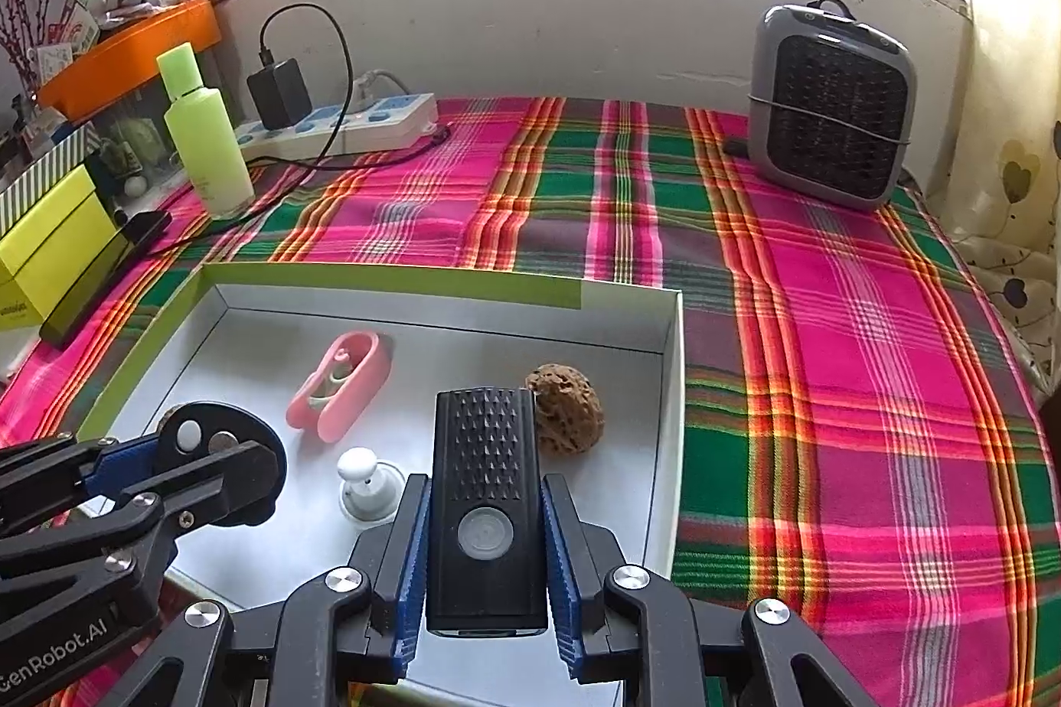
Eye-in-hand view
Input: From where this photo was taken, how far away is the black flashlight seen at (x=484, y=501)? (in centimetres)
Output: 10.8 centimetres
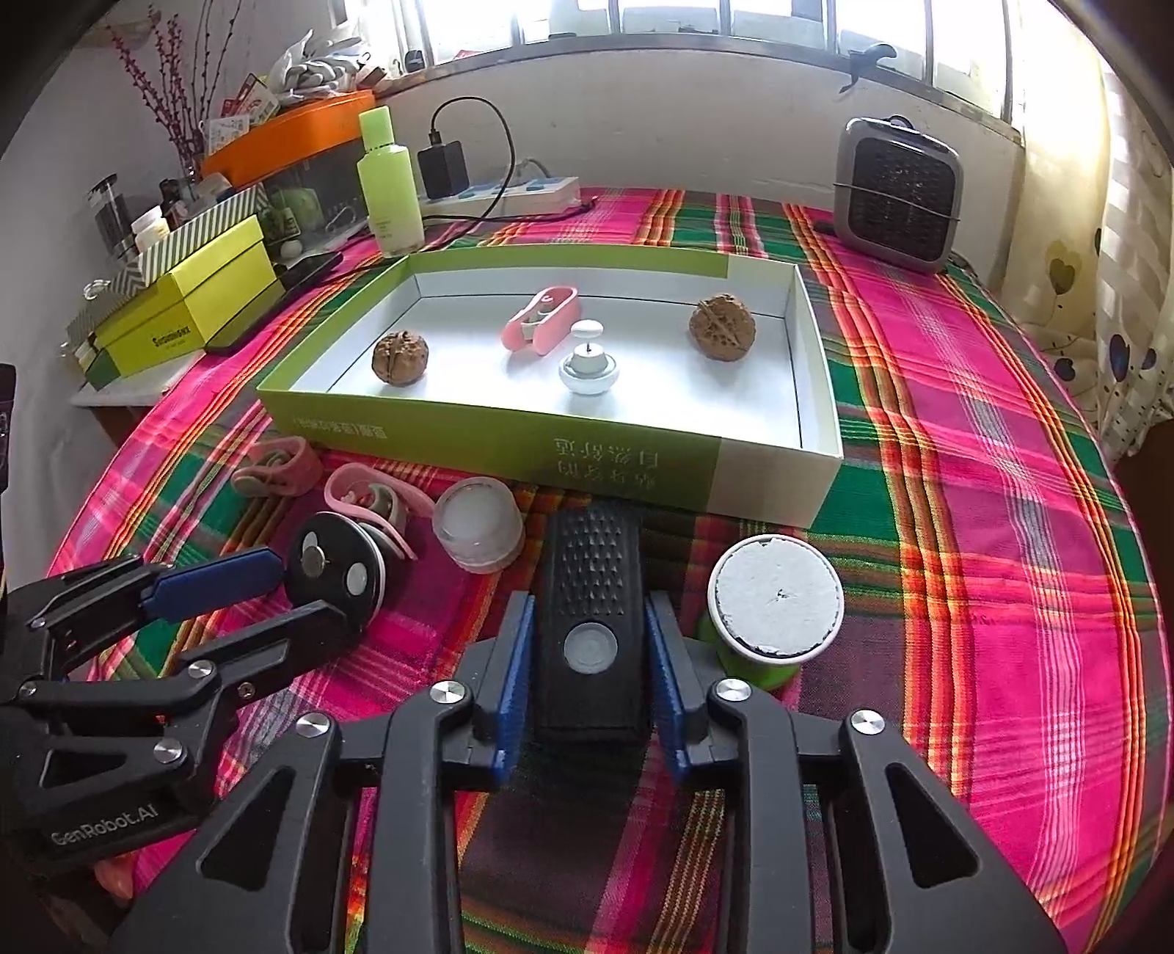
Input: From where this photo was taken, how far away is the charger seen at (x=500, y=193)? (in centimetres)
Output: 37.0 centimetres
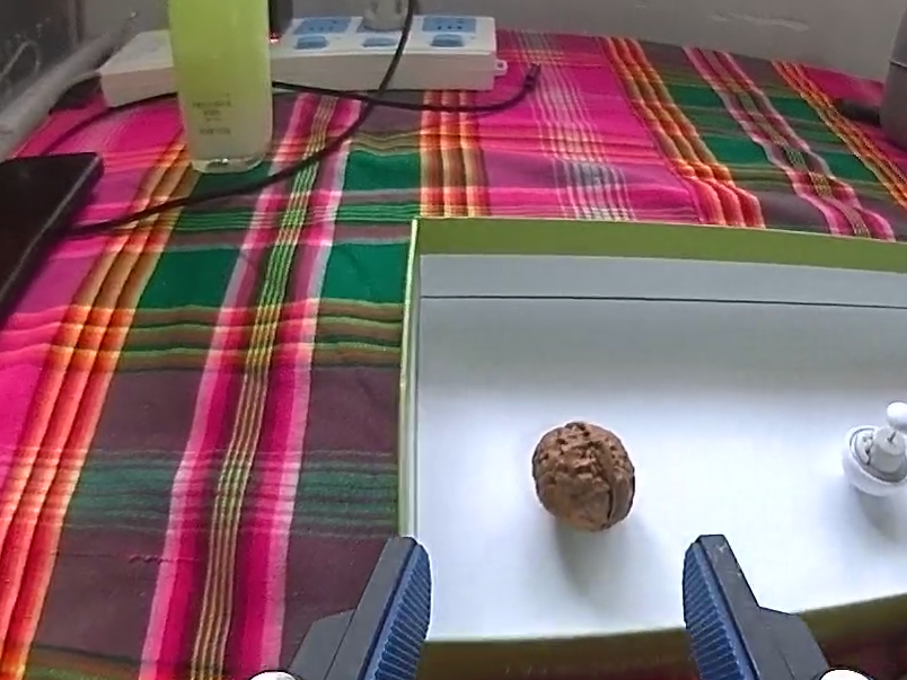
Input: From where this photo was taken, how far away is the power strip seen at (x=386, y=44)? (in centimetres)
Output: 36.8 centimetres
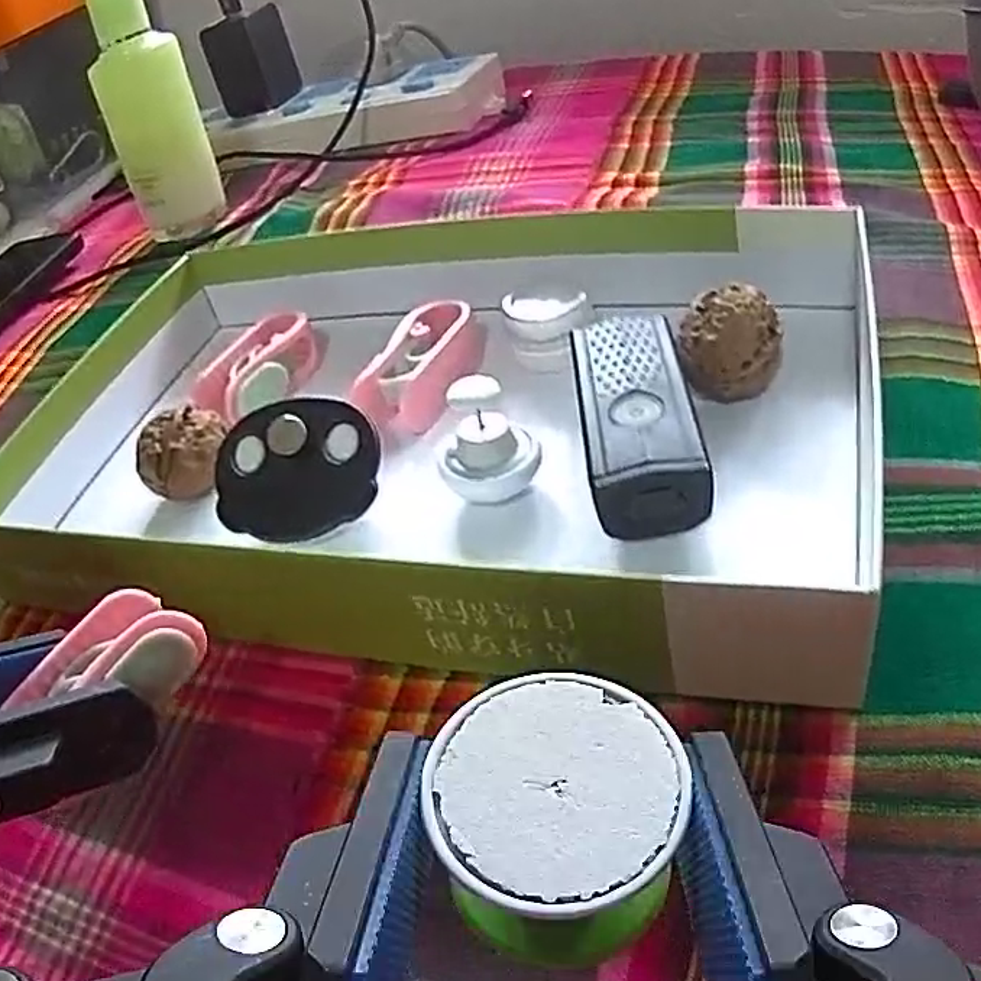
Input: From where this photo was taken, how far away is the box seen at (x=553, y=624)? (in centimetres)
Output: 16.7 centimetres
